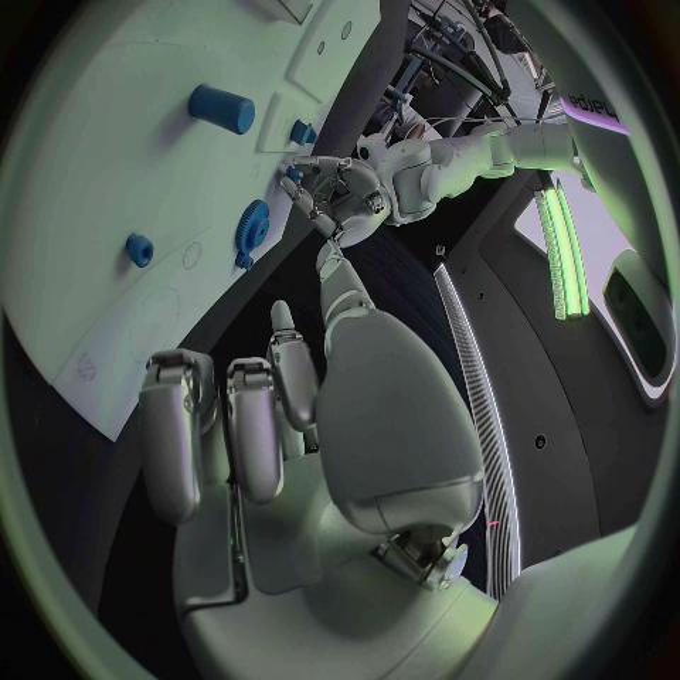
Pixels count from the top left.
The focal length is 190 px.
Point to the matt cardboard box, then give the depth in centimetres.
No matt cardboard box in view, so I can't say.
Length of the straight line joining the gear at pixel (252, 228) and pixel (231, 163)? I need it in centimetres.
8.7 centimeters.
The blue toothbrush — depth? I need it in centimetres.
I can't tell, because I don't see any blue toothbrush.
